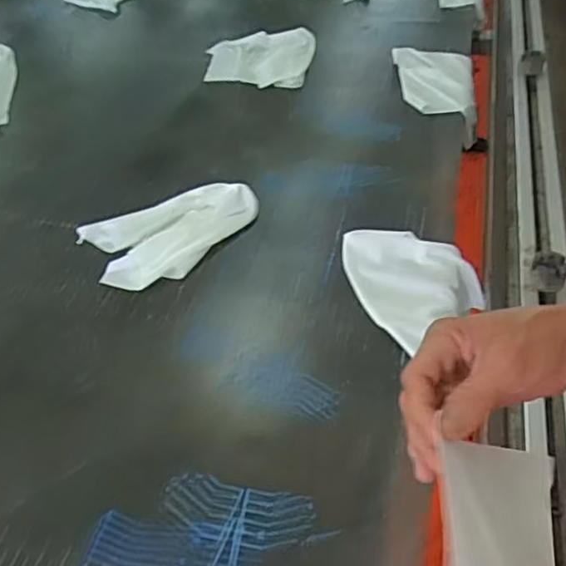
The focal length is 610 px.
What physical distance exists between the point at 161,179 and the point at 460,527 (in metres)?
0.657

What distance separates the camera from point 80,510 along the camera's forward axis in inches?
20.43

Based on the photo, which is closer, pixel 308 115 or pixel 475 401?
pixel 475 401

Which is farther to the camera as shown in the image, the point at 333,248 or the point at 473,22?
the point at 473,22

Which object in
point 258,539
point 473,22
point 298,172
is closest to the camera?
point 258,539

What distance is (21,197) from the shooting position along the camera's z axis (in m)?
0.849

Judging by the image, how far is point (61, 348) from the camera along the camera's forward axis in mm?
630

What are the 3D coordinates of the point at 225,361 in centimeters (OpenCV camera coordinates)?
(-5.9, 8.0, 63.1)

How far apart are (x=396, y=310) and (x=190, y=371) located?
8.86 inches

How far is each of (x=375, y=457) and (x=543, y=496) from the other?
0.143m

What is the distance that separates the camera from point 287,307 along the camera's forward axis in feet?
2.228

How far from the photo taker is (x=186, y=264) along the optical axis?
71.5 cm

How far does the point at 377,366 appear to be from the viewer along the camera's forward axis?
61.7 cm

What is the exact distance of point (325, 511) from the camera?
1.687ft

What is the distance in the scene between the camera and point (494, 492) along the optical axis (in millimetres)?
408

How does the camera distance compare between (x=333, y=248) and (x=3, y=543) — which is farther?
(x=333, y=248)

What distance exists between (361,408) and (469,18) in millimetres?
1203

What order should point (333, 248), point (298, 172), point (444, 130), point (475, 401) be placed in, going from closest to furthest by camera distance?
point (475, 401)
point (333, 248)
point (298, 172)
point (444, 130)

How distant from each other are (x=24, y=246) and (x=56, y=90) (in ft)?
1.851

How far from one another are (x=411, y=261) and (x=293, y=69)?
1.670 feet

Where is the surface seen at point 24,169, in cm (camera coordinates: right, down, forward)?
(-37.0, -16.2, 86.9)

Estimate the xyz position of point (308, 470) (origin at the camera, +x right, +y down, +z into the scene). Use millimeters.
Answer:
(23, 165, 543)

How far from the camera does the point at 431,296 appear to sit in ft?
2.195
